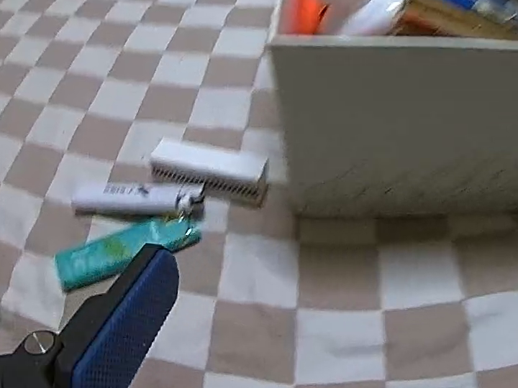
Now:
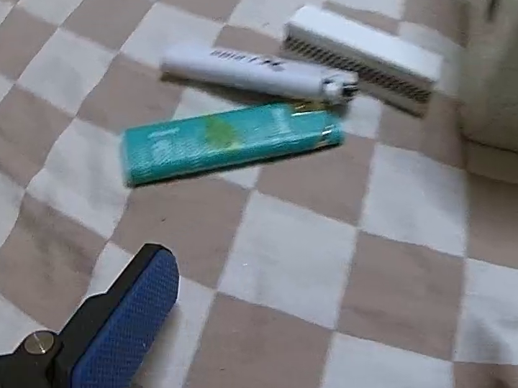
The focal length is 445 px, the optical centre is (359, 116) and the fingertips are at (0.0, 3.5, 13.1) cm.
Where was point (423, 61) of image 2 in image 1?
[252, 166]
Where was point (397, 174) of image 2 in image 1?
[243, 254]
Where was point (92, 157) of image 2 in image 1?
[39, 276]
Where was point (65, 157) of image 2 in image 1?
[22, 279]
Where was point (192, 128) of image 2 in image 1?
[97, 247]
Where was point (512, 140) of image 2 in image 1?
[335, 210]
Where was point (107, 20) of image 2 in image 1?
[34, 173]
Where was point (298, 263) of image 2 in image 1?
[176, 327]
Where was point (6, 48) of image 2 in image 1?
out of view
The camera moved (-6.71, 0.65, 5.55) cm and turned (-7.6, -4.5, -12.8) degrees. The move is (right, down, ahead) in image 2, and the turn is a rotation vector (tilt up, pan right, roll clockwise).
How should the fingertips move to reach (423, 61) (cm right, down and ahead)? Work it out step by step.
Same point in image 1: (252, 166)
Lens distortion: small
With the camera's turn undone = (252, 166) rotated by (7.6, 4.5, 12.8) degrees = (287, 86)
Disparity in x = 287 − 423 = -136 px
Pixels from centre = 287 − 359 = -72 px
Depth = (focal length × move right − pixels from centre × move ahead) / disparity = (445 × (-6.71) − (-72) × 5.55) / (-136) = (-2985.95 − (-399.6)) / (-136) = -2586.35 / (-136) = 19.0 cm
Right of the camera = (x − centre x) × depth / focal length = (423 − 359) × 19.0 / 445 = 2.7 cm
Down from the camera = (y − centre y) × depth / focal length = (61 − 116) × 19.0 / 445 = -2.3 cm
Offset = (right, down, depth) − fingertips = (2.7, -2.3, 19.0) − (0.0, 3.5, 13.1) = (2.7, -5.8, 5.9) cm
Would closing now pinch that exact spot? no
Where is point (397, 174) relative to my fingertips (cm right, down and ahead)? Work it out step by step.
Same point in image 1: (243, 254)
Lens distortion: too large to triangulate
Depth ≈ 16.4 cm
Right of the camera = (x − centre x) × depth / focal length = (397 − 359) × 16.4 / 445 = 1.4 cm
Down from the camera = (y − centre y) × depth / focal length = (174 − 116) × 16.4 / 445 = 2.1 cm
Offset = (right, down, depth) − fingertips = (1.4, 2.1, 16.4) − (0.0, 3.5, 13.1) = (1.4, -1.4, 3.3) cm
Would closing now pinch that exact spot? no
